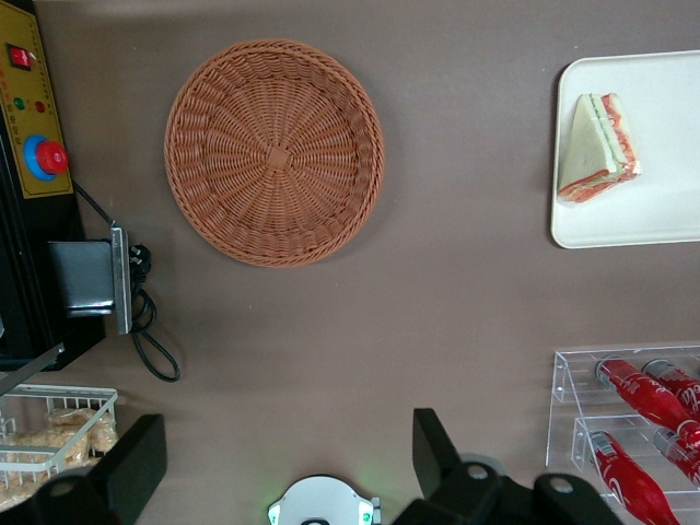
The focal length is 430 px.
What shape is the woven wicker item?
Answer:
The woven wicker item is round.
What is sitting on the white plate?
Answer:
A wedge of sandwich is on the white plate.
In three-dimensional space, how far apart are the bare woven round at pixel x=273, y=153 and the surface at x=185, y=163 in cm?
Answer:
12.1
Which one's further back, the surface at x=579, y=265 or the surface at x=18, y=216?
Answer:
surface at x=579, y=265
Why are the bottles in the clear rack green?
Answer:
They aren't green; the bottles in the clear rack are red.
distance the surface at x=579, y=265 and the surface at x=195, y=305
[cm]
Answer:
60.7
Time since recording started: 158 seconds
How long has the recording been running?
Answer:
158 seconds
